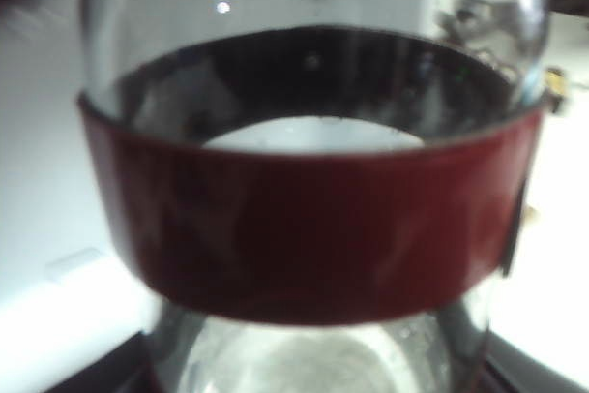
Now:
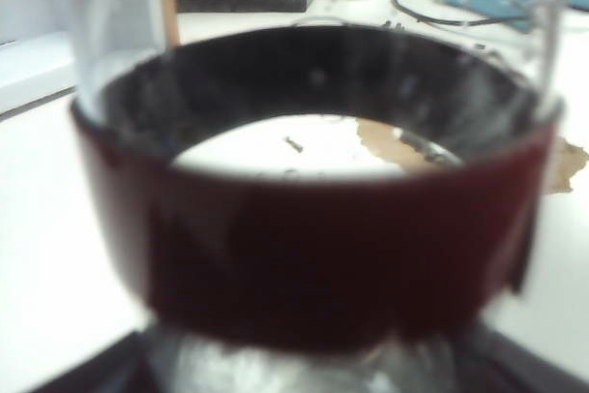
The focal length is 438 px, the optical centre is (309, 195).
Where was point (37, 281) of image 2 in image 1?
out of view
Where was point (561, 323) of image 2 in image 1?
out of view
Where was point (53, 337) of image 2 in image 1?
out of view
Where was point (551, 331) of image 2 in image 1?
out of view
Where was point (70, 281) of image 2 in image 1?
out of view
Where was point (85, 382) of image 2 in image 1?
on the gripper
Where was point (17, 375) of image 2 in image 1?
out of view
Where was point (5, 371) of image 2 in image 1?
out of view
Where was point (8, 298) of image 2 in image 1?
out of view
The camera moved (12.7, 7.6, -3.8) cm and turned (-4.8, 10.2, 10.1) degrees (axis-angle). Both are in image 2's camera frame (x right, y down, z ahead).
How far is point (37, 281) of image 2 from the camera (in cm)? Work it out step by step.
Same point in image 1: out of view, so can't triangulate
Estimated depth ≈ 17.3 cm
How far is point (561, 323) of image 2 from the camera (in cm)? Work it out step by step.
Same point in image 1: out of view, so can't triangulate
Estimated depth ≈ 14.8 cm
